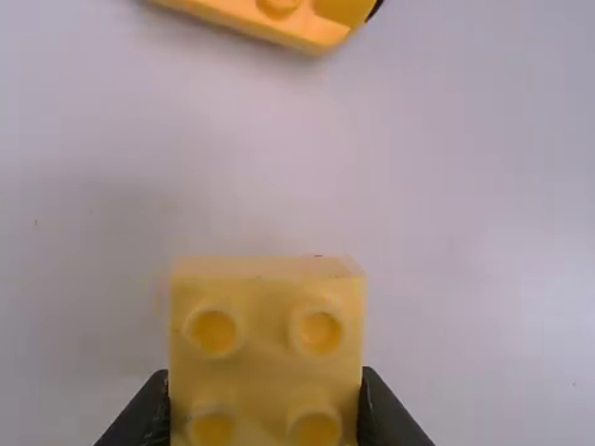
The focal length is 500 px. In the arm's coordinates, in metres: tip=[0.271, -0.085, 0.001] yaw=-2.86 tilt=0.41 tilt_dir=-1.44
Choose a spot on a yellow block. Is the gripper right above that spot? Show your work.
Yellow block: at (265, 348)
Where the gripper would land: (254, 398)
Offset right in the image ≈ 0.001 m
Offset up in the image ≈ 0.014 m
Image right, in the arm's axes = (cos(yaw), sin(yaw)) = (cos(-2.86), sin(-2.86)) = (-0.961, -0.278)
Image up, in the arm's axes = (-sin(yaw), cos(yaw)) = (0.278, -0.961)
Move = offset right · image right + offset up · image up = 0.001 · (-0.961, -0.278) + 0.014 · (0.278, -0.961) = (0.003, -0.014) m
Target = tip + move = (0.271, -0.085) + (0.003, -0.014) = (0.274, -0.099) m
Length of the move = √(0.003² + (-0.014)²) = 0.014 m
Lined up (within 0.02 m)? 0.014 < 0.02, so yes
